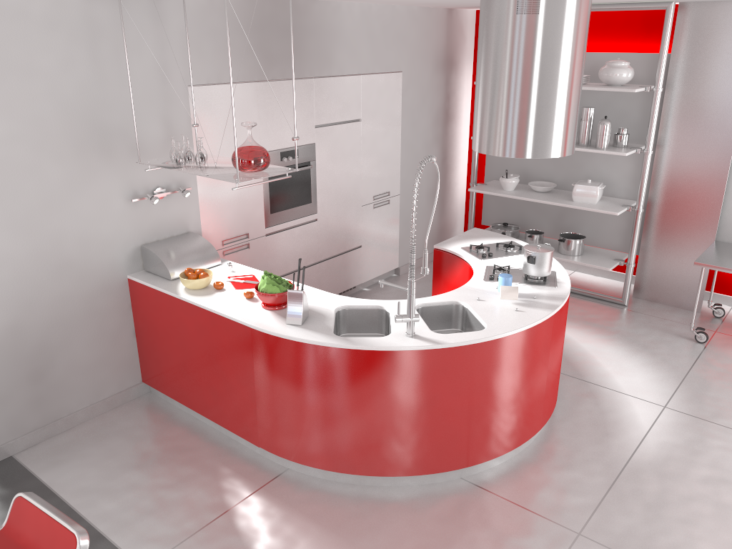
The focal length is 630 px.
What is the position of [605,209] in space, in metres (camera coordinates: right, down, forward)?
(2.09, -0.56, 5.52)

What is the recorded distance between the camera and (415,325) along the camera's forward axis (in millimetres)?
3407

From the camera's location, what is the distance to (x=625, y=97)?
224 inches

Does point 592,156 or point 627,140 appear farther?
point 592,156

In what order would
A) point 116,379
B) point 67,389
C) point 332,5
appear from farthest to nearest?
1. point 332,5
2. point 116,379
3. point 67,389

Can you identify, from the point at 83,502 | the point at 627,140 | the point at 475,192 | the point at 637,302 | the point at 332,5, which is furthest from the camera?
the point at 475,192

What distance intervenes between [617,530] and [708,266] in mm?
2593

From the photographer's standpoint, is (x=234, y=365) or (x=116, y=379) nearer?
(x=234, y=365)

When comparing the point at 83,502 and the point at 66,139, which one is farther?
the point at 66,139

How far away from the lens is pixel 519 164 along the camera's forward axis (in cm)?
651

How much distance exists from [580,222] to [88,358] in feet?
15.1

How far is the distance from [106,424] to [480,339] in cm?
248

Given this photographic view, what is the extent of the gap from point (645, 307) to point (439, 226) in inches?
90.2

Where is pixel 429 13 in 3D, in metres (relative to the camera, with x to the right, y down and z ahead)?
(0.60, -2.48, 6.04)

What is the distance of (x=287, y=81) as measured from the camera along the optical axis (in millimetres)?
4832

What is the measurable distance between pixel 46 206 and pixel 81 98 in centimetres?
65

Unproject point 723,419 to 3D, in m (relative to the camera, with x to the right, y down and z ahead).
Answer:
(2.33, 0.94, 4.13)

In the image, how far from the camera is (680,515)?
10.8ft

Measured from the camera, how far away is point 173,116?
13.6 feet

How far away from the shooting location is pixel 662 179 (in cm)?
561

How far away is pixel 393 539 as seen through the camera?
10.3 feet

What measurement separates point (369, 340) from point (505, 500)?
3.78 ft

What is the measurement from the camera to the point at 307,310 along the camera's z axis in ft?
11.4
